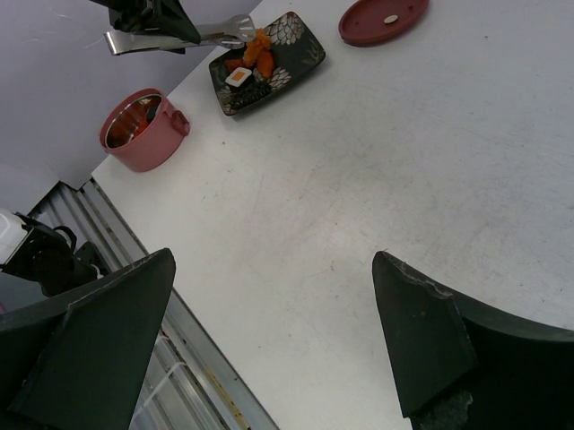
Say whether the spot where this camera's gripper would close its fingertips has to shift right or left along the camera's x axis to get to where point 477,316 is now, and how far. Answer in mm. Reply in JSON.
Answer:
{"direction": "right", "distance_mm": 51}

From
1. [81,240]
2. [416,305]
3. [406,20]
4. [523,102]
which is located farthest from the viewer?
[81,240]

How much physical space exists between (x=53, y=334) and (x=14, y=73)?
0.732 metres

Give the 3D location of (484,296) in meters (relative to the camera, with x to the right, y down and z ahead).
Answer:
(0.183, 0.070, 0.323)

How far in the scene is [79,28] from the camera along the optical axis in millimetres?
629

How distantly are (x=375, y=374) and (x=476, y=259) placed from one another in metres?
0.149

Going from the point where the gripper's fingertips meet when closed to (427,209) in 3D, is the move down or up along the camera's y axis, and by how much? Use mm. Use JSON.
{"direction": "up", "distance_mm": 29}

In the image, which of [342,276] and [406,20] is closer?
[342,276]

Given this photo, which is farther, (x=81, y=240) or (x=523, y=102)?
(x=81, y=240)

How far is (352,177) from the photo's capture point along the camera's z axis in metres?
0.447

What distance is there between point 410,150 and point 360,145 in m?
0.067

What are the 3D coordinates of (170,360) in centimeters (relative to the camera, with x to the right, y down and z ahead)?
(-14.4, 17.3, 43.0)

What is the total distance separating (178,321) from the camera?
0.457 metres

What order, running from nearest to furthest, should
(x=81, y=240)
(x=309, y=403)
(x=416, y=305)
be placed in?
(x=416, y=305) < (x=309, y=403) < (x=81, y=240)

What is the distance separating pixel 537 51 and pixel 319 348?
439 millimetres

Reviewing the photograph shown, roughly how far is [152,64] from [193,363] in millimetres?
620

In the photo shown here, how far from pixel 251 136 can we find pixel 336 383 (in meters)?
0.386

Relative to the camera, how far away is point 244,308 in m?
0.421

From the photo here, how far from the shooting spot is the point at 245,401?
1.213 feet

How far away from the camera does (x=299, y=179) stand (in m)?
0.483

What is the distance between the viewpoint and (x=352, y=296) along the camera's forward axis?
1.228 feet

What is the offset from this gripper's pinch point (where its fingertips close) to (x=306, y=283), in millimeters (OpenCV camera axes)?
(28, 56, 254)

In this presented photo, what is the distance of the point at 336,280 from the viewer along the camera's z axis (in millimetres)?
390

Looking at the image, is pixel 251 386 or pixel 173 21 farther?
pixel 173 21

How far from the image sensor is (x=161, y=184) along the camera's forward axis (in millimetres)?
605

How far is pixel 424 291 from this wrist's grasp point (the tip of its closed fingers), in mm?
68

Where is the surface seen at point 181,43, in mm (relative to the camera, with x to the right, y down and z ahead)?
(-154, -257, 506)
